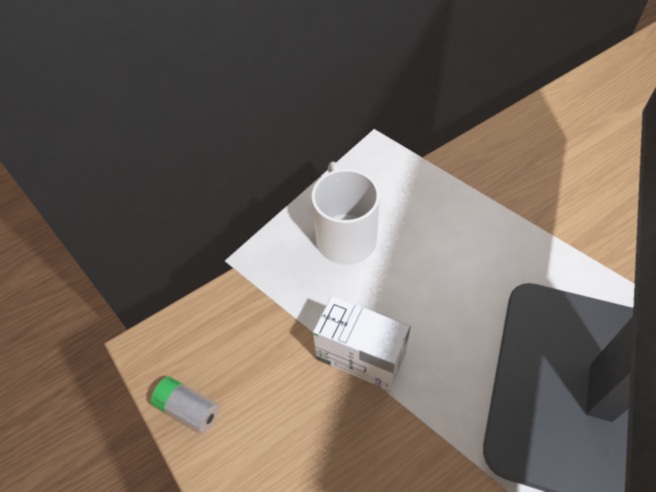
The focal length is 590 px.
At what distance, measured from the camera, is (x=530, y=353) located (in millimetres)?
619

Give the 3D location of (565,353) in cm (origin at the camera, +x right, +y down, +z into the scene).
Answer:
(25.0, 11.3, 61.7)

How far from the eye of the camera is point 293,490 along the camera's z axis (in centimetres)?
56.3

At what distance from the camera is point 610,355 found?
21.66 inches

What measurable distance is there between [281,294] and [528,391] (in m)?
0.286

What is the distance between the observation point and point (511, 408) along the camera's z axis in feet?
1.927

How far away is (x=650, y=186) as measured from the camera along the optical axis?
1.714ft

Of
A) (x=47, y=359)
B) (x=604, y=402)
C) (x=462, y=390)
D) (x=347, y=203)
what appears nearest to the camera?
(x=604, y=402)

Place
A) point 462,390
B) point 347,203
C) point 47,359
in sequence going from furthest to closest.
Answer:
point 47,359, point 347,203, point 462,390

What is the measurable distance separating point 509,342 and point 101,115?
2.146 feet

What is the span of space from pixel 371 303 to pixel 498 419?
18.3 cm

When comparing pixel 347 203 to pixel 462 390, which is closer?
pixel 462 390

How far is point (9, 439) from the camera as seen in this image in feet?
4.901

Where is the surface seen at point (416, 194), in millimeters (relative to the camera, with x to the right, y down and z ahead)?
(114, -66, 754)

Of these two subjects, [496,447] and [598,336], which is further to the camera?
[598,336]

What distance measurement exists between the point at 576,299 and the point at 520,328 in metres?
0.076

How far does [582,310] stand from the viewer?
2.112ft

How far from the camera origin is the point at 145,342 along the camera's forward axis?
65.5cm

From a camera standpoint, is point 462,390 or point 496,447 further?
point 462,390

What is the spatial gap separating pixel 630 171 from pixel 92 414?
1.367 metres

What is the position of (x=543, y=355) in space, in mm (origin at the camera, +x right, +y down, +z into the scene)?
(226, 115, 617)

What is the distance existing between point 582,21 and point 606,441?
1293 millimetres

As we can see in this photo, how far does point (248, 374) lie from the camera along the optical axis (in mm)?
629
